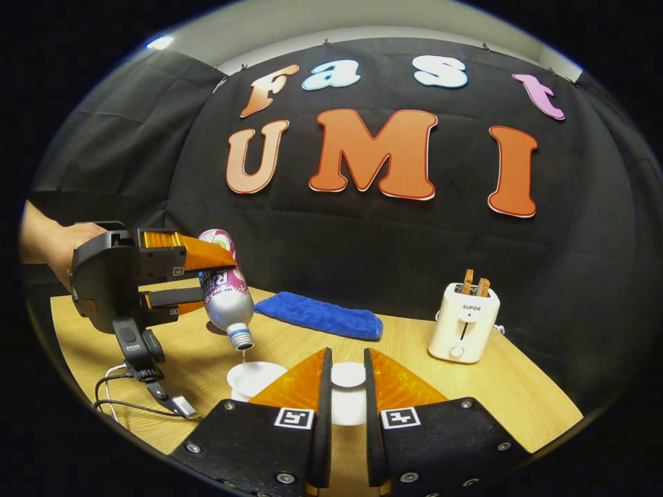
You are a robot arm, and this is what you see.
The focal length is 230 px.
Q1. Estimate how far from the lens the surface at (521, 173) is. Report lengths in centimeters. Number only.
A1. 37.3

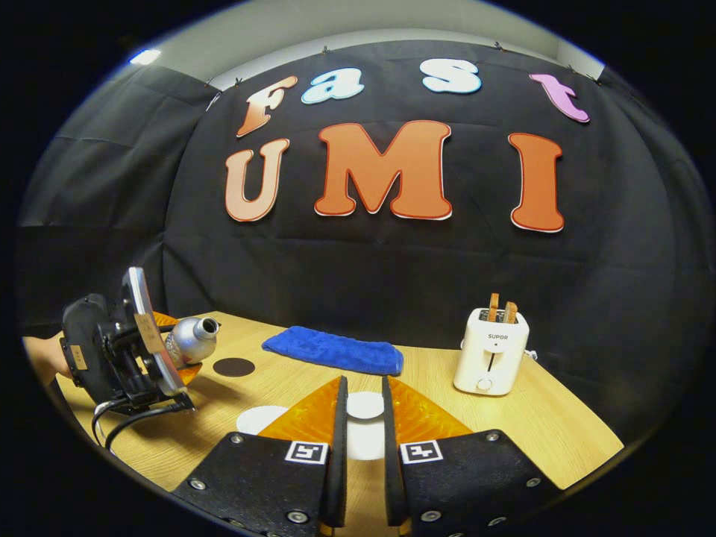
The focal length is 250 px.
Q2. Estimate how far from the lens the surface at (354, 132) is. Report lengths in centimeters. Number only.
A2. 60.4

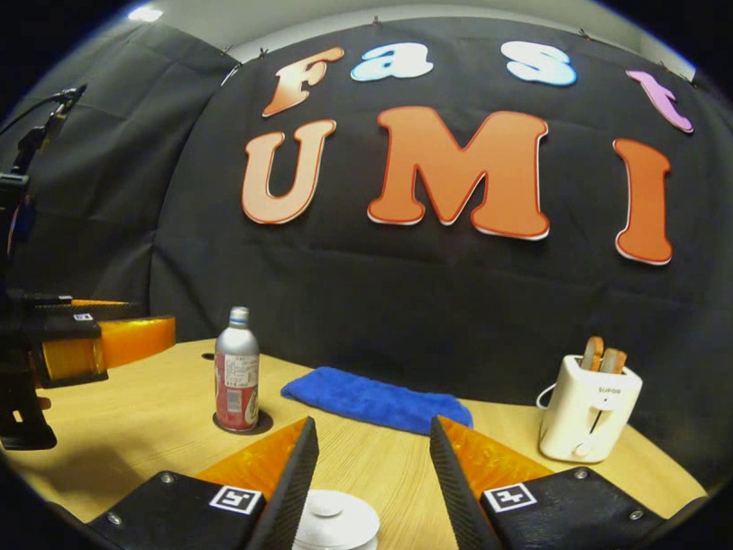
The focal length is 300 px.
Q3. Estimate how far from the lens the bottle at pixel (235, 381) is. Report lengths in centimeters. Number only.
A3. 32.3

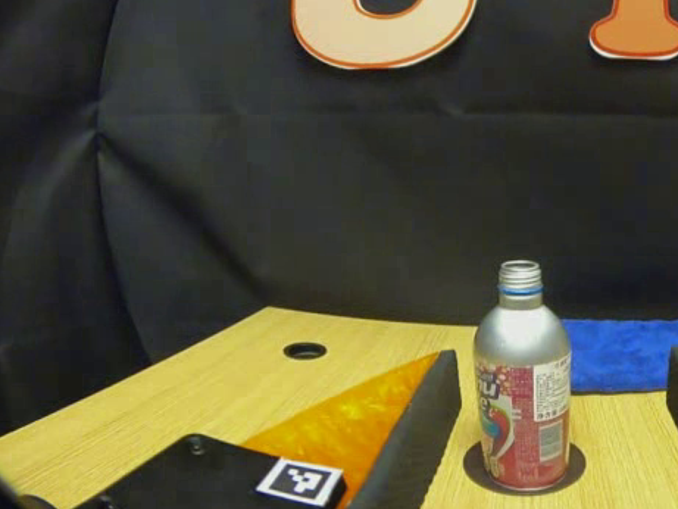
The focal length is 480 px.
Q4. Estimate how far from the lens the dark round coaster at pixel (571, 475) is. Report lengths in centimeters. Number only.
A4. 28.7

